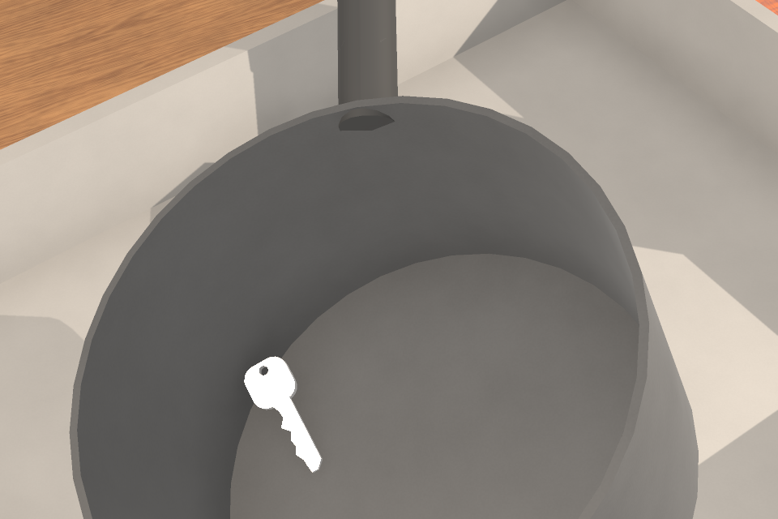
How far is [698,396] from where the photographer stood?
24.10 inches

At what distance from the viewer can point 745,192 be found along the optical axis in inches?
27.38

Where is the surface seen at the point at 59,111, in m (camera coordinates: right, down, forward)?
(-0.436, -0.196, 1.757)

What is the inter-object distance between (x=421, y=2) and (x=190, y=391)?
11.74 inches

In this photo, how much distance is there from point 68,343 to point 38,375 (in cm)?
2.2

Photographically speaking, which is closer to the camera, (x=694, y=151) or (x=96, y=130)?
(x=96, y=130)

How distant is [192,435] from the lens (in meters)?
0.526

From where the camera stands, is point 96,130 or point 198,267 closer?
point 198,267

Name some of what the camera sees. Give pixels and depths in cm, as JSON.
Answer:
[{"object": "key", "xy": [279, 398], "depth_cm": 54.6}]

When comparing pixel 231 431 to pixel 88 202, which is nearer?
pixel 231 431

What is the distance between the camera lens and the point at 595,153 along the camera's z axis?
71.8 cm

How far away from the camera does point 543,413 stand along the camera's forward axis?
51.6 cm

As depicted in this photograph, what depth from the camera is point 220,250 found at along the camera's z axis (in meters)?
0.511

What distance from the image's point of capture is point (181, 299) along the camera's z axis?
508 millimetres

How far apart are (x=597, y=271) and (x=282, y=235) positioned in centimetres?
12.4

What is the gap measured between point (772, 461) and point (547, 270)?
5.58 inches

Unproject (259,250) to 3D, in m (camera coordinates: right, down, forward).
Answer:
(-0.051, -0.003, 0.526)

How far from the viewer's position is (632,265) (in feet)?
1.335
